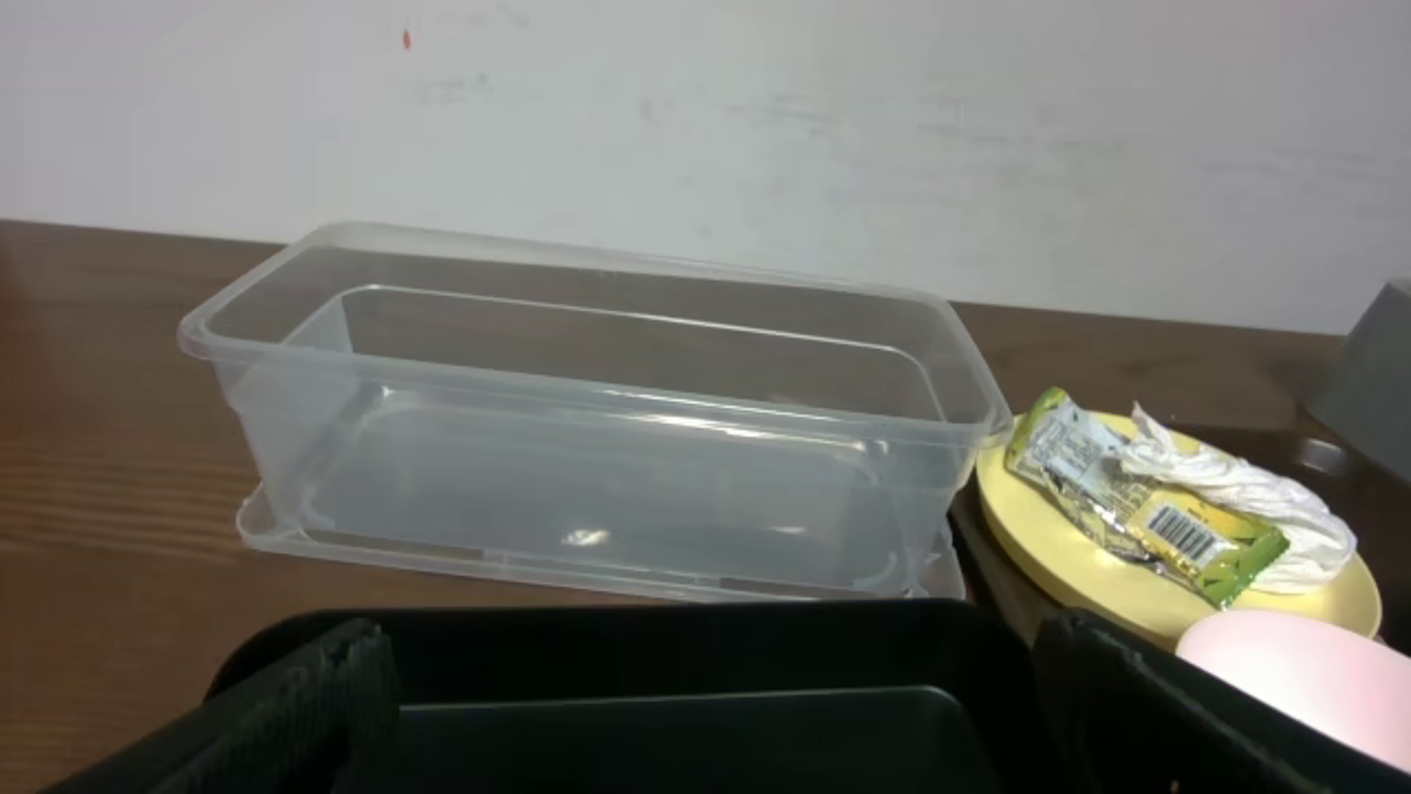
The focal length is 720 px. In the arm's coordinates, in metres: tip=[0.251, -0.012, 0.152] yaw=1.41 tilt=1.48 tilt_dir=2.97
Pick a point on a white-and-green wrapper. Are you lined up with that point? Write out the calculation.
White-and-green wrapper: at (1158, 506)
Going straight down, the gripper lands: below the picture
Offset right in the picture: about 0.236 m
Offset up in the picture: about 0.204 m
Picture right, in the arm's axes = (cos(yaw), sin(yaw)) = (cos(1.41), sin(1.41)) = (0.160, 0.987)
Picture up, in the arm's axes = (-sin(yaw), cos(yaw)) = (-0.987, 0.160)
Move = offset right * picture right + offset up * picture up = 0.236 * (0.160, 0.987) + 0.204 * (-0.987, 0.160) = (-0.164, 0.266) m
Goal = tip + move = (0.251, -0.012) + (-0.164, 0.266) = (0.087, 0.254) m
Length of the move = sqrt((-0.164)^2 + 0.266^2) = 0.312 m
Lined up (within 0.02 m)? 0.312 >= 0.02, so no
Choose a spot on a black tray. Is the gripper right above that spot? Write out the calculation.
Black tray: at (660, 660)
Going straight down, the gripper lands: below the picture
Offset right in the picture: about 0.001 m
Offset up in the picture: about 0.112 m
Picture right, in the arm's axes = (cos(yaw), sin(yaw)) = (cos(1.41), sin(1.41)) = (0.160, 0.987)
Picture up, in the arm's axes = (-sin(yaw), cos(yaw)) = (-0.987, 0.160)
Move = offset right * picture right + offset up * picture up = 0.001 * (0.160, 0.987) + 0.112 * (-0.987, 0.160) = (-0.110, 0.019) m
Goal = tip + move = (0.251, -0.012) + (-0.110, 0.019) = (0.141, 0.007) m
Length of the move = sqrt((-0.110)^2 + 0.019^2) = 0.112 m
Lined up (within 0.02 m)? 0.112 >= 0.02, so no
